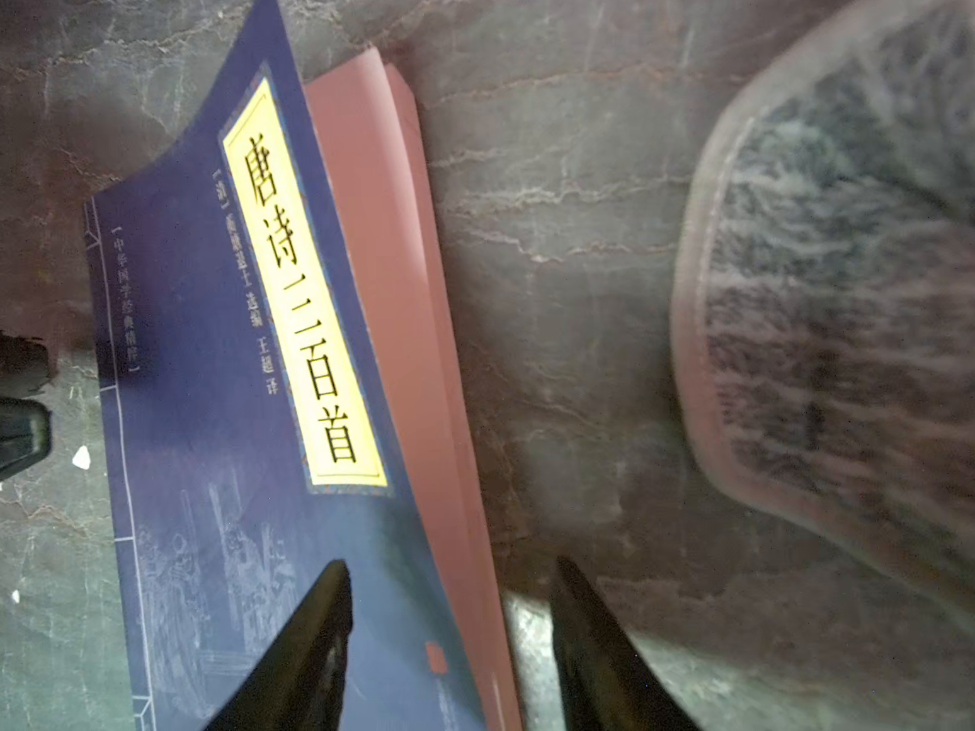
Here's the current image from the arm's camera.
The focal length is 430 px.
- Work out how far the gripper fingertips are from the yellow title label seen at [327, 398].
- 0.052m
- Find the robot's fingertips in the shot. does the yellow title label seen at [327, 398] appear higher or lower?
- higher
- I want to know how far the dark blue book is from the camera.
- 0.129m
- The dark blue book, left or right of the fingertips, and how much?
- left 0.058m
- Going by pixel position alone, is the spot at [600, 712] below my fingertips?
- yes
